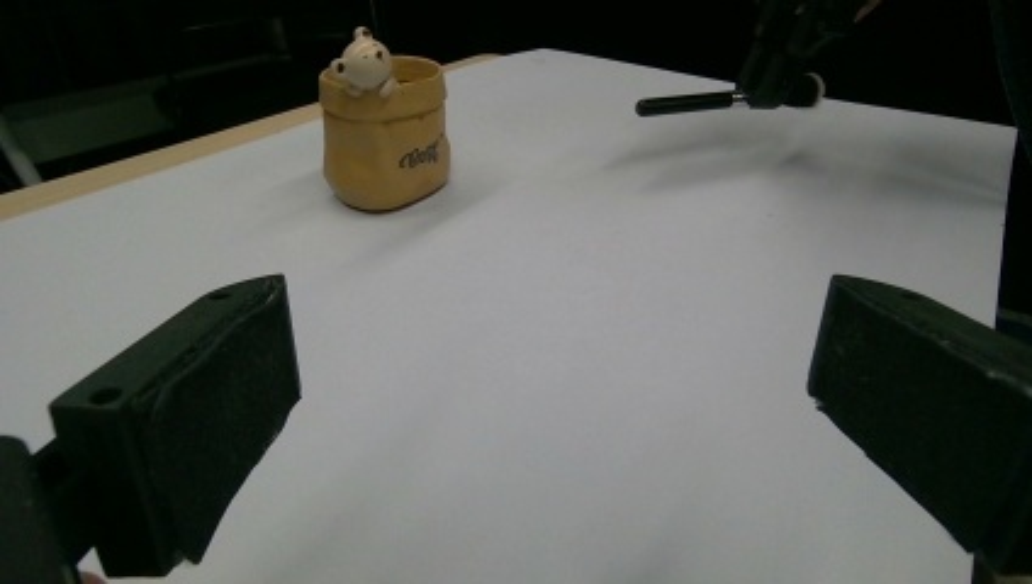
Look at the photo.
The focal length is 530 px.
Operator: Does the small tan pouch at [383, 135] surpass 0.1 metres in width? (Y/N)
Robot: N
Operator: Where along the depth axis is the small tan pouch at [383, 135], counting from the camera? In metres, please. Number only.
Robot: 0.309
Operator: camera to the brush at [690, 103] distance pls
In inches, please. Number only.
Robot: 14.6
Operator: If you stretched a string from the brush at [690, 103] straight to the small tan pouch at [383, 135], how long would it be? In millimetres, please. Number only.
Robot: 215
